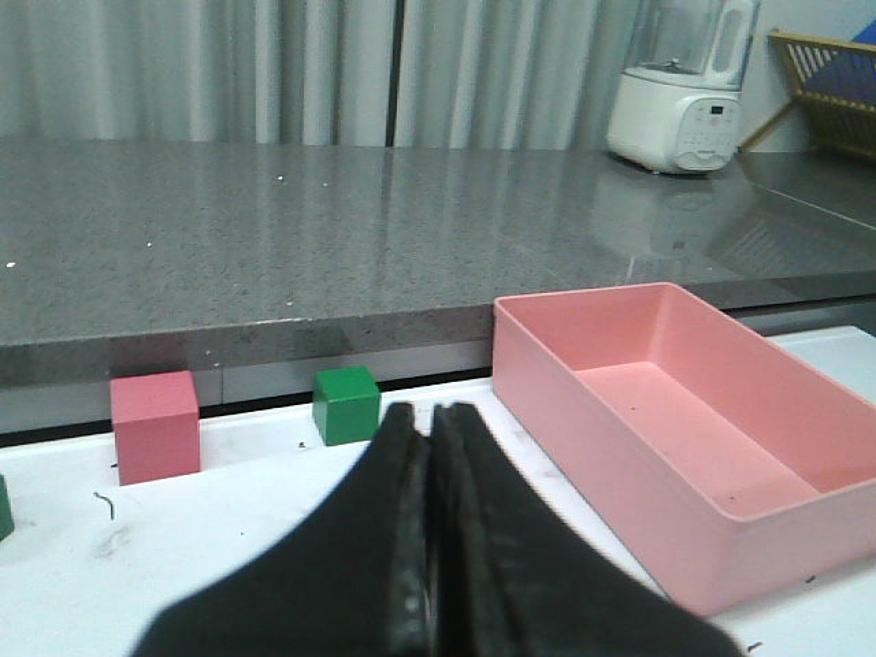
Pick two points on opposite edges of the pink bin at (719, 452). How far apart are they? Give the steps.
Physical size ≈ 32.1 cm
Opposite edges: (590, 290), (829, 567)
Apparent size = √((829 - 590)² + (567 - 290)²) = 366 px
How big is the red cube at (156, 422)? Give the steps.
Physical size ≈ 8.1 cm
Opposite edges: (151, 376), (162, 478)
Apparent size = √((162 - 151)² + (478 - 376)²) = 103 px
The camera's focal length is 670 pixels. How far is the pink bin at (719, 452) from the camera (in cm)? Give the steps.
Distance = focal length × physical size / apparent size = 670 × 32.1 / 366 = 58.8 cm
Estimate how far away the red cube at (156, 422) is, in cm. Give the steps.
Distance = focal length × physical size / apparent size = 670 × 8.1 / 103 = 52.7 cm
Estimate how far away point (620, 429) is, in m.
0.501
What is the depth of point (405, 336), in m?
0.647
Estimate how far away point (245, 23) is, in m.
1.070
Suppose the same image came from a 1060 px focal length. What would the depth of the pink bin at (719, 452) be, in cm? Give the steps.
Distance = focal length × physical size / apparent size = 1060 × 32.1 / 366 = 93.0 cm
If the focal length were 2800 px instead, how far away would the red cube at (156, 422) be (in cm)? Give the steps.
Distance = focal length × physical size / apparent size = 2800 × 8.1 / 103 = 220.2 cm
